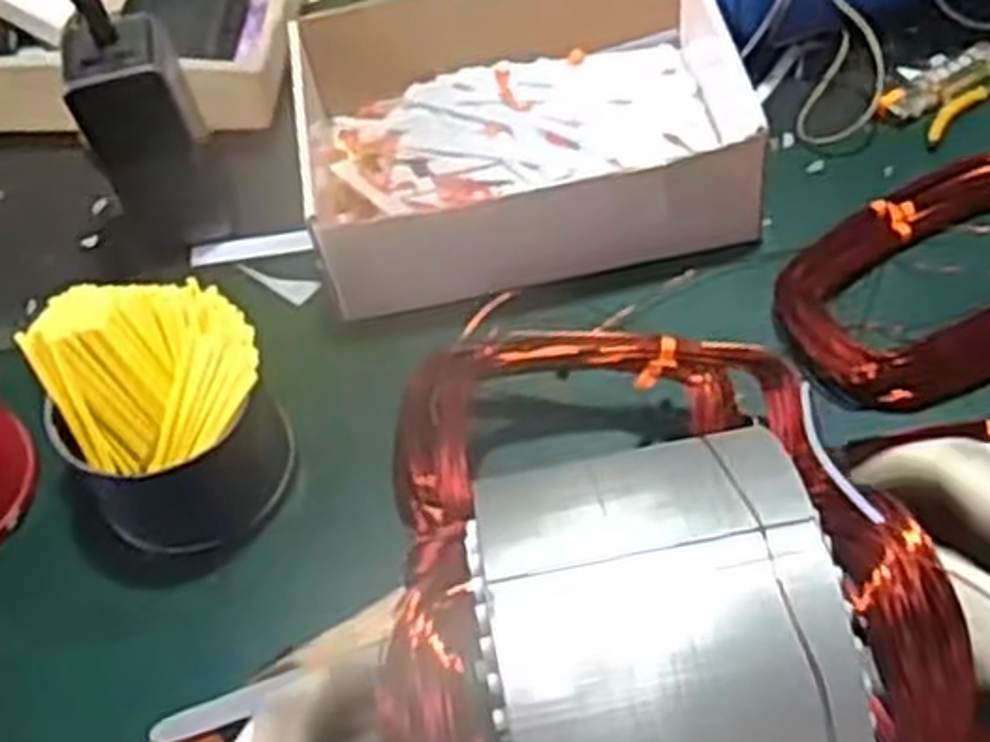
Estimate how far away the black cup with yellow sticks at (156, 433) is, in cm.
59.8
